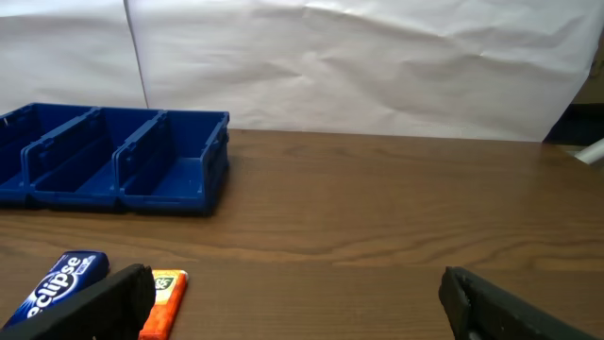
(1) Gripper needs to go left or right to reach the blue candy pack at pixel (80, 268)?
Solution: Left, judging by the image.
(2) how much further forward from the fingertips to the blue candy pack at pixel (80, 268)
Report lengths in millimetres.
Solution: 90 mm from the fingertips.
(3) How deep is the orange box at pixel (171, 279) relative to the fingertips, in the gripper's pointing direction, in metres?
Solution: Roughly 0.095 m.
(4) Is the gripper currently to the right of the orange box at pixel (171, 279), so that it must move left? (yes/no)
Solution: yes
